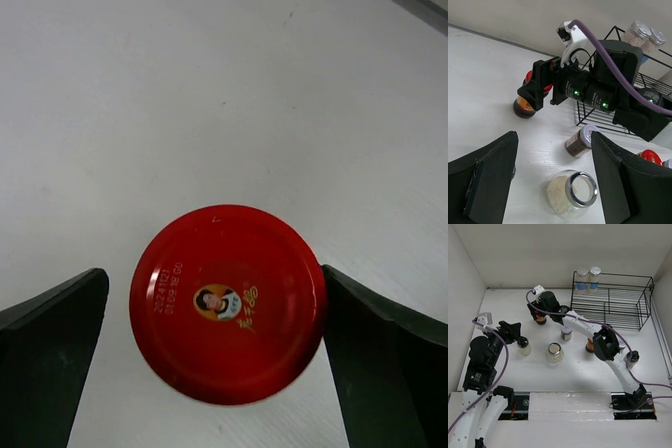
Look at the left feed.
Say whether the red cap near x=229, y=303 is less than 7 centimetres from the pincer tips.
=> yes
